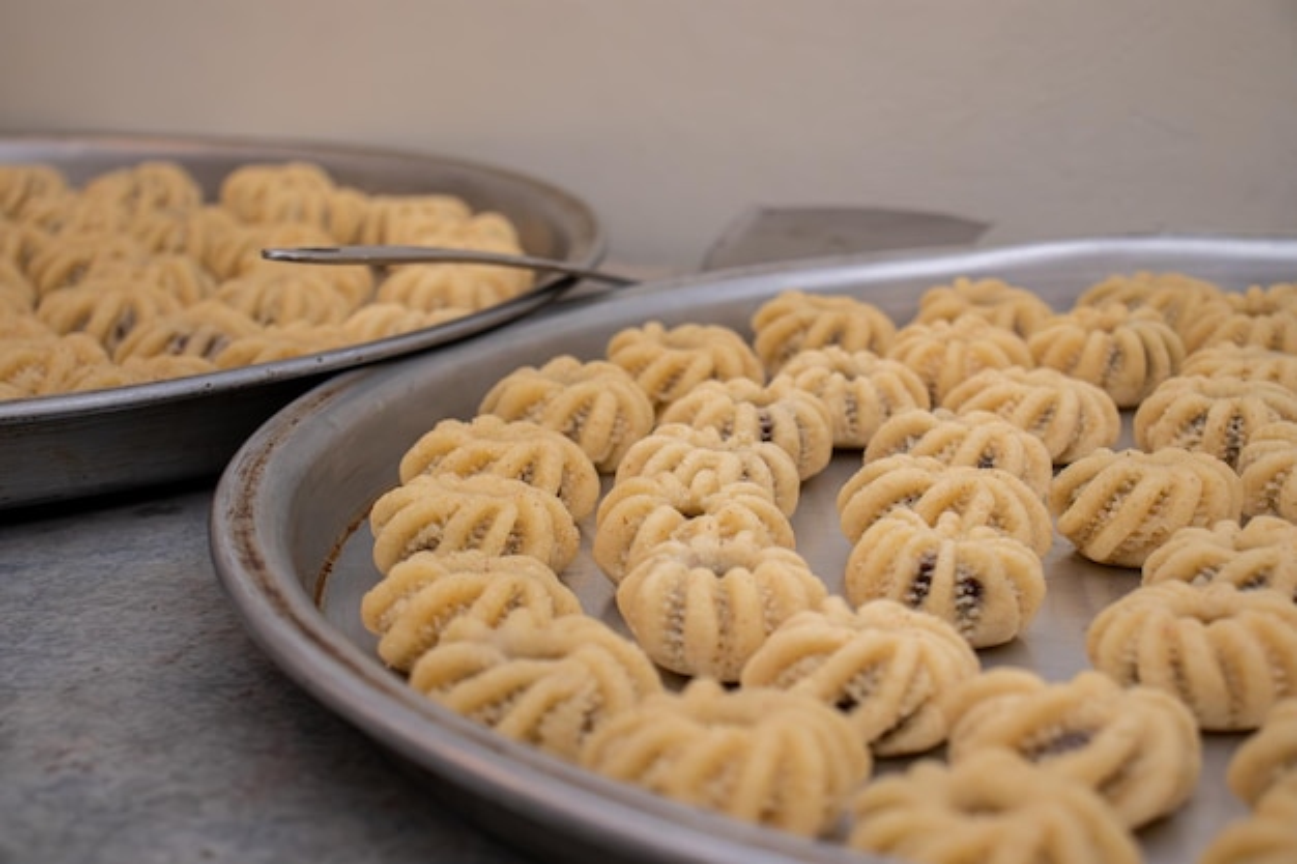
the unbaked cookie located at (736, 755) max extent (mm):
48
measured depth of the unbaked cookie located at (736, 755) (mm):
405
